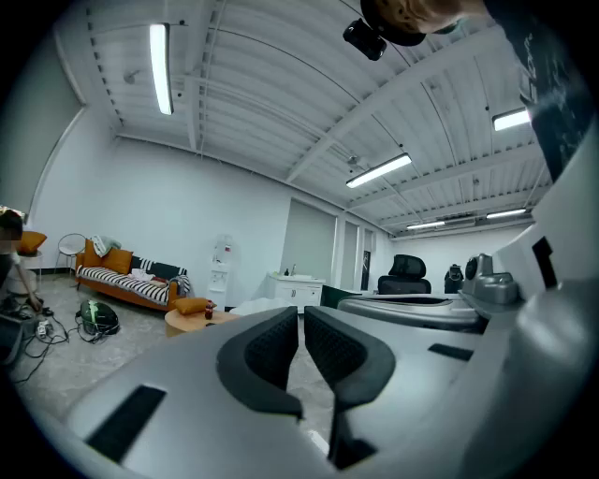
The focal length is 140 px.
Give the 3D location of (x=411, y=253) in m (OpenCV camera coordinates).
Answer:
(4.061, 0.514, 4.318)

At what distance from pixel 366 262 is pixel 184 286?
4.783 m

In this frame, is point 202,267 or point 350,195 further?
point 350,195

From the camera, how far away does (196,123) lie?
1465 mm

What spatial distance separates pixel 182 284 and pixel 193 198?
1.428 metres

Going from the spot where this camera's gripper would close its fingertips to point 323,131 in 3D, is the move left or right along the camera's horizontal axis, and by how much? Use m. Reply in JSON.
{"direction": "right", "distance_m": 0.301}

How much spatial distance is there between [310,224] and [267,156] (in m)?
1.762

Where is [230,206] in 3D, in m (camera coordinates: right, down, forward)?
(-1.232, -0.589, 2.363)

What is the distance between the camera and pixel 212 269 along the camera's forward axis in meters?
1.869

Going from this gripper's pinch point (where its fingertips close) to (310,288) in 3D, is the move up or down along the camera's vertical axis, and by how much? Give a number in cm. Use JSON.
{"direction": "down", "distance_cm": 86.0}

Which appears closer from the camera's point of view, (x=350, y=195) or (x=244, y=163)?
(x=244, y=163)

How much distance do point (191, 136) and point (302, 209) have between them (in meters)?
2.612

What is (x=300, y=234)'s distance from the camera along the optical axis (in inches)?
124.68

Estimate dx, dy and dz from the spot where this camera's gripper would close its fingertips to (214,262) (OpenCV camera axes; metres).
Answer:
(-1.269, 0.299, 1.806)

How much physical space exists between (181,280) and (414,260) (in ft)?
8.283

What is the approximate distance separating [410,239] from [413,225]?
1.069m

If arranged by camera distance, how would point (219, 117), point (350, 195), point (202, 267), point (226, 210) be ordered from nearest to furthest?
point (219, 117)
point (202, 267)
point (226, 210)
point (350, 195)

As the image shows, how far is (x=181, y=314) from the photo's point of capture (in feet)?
2.778

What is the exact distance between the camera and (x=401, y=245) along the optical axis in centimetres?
465.7

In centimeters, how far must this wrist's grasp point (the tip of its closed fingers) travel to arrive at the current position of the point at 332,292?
283.0

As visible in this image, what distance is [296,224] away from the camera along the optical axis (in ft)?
10.283

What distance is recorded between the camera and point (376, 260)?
4.498 m

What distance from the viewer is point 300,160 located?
229.6cm

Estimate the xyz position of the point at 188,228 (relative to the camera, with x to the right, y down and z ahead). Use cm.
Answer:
(-181.4, -16.8, 197.1)

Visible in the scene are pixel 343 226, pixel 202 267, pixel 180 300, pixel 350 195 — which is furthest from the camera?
pixel 343 226

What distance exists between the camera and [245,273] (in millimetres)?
2399

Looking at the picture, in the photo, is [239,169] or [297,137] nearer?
[297,137]
